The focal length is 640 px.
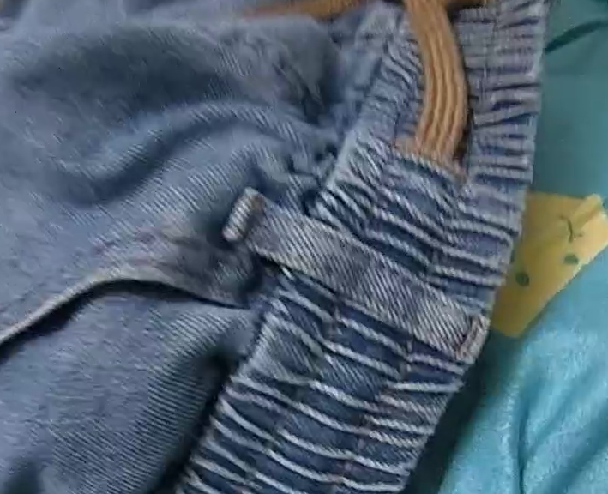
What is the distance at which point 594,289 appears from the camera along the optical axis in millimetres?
178

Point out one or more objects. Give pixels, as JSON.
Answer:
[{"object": "denim shorts", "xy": [26, 213]}]

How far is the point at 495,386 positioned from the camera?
0.167 m

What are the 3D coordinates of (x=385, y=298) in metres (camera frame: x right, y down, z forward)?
(0.019, 0.012, 0.145)

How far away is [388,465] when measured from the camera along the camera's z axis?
141mm

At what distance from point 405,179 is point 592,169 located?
0.100 m

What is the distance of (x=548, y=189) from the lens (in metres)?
0.210

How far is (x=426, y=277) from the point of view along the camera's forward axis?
149 mm

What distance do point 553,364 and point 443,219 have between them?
0.053 m

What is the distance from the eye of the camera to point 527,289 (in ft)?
0.609

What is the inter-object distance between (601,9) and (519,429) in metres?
0.249

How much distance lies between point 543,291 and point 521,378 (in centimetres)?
3.1

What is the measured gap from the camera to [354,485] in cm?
14.0

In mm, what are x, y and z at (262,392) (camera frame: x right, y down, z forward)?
(-9, 32, 139)

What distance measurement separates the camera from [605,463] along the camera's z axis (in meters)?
0.146
